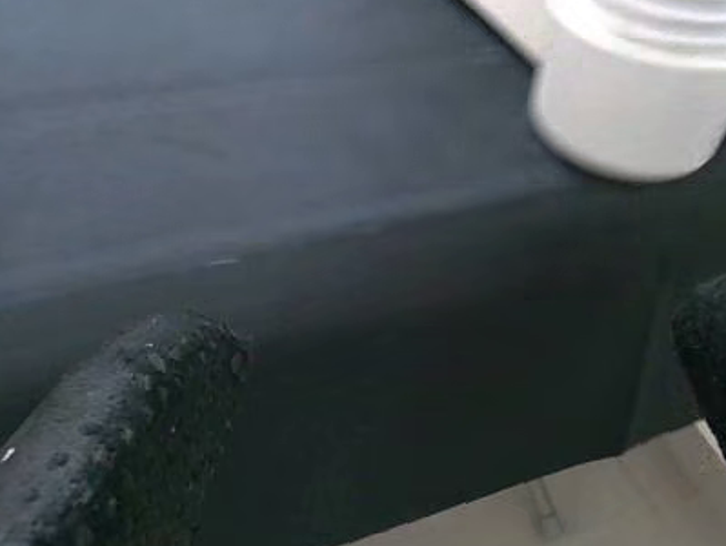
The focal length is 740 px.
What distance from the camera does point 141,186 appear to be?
18.6 cm

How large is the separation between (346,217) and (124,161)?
60 millimetres

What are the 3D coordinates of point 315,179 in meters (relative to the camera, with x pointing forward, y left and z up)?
(0.189, 0.012, 0.024)

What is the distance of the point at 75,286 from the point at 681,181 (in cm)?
15.1

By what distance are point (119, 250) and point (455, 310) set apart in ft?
0.262

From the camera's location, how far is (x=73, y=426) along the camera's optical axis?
0.069 metres

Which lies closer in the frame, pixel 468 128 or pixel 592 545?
pixel 468 128

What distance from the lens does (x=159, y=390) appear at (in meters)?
0.079

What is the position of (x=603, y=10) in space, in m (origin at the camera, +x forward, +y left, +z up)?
(0.174, -0.058, 0.063)

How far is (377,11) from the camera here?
9.82 inches

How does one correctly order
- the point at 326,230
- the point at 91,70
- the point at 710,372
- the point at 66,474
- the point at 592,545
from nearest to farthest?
the point at 66,474 → the point at 710,372 → the point at 326,230 → the point at 91,70 → the point at 592,545

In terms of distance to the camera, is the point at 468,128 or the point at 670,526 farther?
the point at 670,526

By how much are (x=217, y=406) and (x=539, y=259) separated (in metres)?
0.111

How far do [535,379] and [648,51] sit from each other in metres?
0.092

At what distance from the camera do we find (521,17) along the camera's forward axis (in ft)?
0.711

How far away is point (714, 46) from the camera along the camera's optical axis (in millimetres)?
161

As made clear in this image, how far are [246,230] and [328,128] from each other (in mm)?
44

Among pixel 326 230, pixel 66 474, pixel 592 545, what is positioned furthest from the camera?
pixel 592 545

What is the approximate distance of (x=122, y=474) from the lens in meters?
0.070

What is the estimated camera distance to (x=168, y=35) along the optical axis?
23.5 cm

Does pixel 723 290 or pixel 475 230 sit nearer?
pixel 723 290

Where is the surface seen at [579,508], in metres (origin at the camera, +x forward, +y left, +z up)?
(0.814, -0.243, -0.263)

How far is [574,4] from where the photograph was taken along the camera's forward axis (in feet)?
0.599
